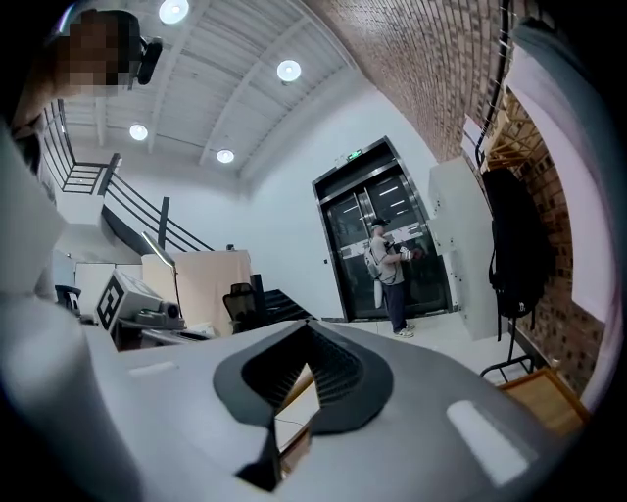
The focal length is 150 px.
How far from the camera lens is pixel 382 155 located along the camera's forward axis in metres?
2.44

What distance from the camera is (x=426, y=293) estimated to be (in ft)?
6.60

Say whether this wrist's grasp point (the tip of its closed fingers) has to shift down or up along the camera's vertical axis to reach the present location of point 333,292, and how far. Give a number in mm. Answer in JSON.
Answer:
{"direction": "down", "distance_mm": 856}

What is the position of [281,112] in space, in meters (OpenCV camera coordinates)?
(-0.752, -3.657, 3.089)

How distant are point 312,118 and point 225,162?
8.957 ft

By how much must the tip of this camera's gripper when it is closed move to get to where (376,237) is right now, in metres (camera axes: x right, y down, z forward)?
(0.918, -0.206, 1.805)

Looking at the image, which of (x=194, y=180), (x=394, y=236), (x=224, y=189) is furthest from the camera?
(x=224, y=189)

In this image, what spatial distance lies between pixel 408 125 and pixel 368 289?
3.21 meters

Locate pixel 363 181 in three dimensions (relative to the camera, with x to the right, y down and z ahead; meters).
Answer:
(1.036, -1.286, 2.601)

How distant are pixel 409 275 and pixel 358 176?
213.0cm

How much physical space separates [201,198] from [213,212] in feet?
1.72

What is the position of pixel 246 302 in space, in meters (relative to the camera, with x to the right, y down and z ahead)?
(-0.895, 0.756, 1.931)

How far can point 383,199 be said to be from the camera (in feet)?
8.32

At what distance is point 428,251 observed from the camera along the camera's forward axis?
80.06 inches

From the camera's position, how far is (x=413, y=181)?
2.03 metres

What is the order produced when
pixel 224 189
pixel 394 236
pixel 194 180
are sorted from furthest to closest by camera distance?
pixel 224 189 → pixel 194 180 → pixel 394 236

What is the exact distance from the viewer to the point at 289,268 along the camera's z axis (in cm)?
369.5

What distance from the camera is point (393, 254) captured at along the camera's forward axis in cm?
181.0

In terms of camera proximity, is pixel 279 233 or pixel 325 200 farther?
pixel 279 233

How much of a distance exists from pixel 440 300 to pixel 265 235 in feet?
14.25

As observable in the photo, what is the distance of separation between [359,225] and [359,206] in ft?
1.31

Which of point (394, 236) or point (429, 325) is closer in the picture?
point (429, 325)

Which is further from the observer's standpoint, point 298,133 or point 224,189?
point 224,189

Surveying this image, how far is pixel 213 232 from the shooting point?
350.4 cm

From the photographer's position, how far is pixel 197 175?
3504mm

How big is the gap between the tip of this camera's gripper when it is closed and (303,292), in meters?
3.49

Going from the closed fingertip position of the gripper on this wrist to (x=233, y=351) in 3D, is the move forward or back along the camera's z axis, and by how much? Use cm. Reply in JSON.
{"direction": "back", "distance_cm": 4.7}
